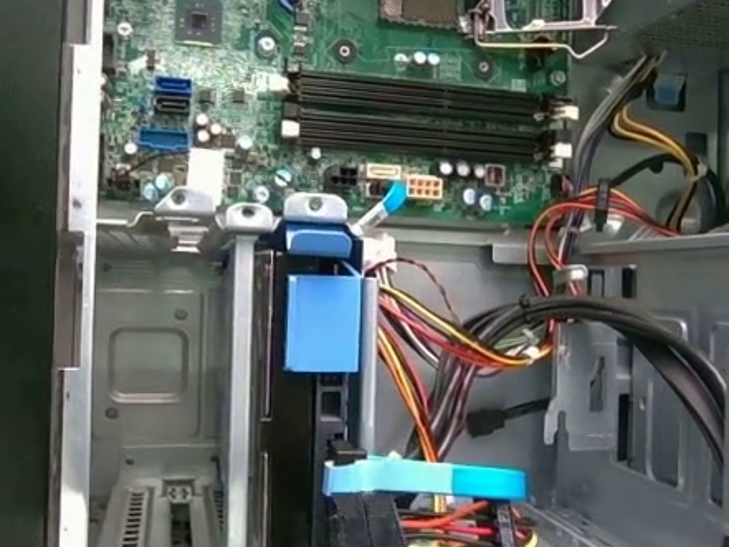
camera distance the motherboard at 420,66 minus the blue plastic rail at 324,323 - 157 mm.
d(the blue plastic rail at 324,323, the spot at 615,413) - 198 mm.
depth reading for the spot at 306,423 - 180 mm.
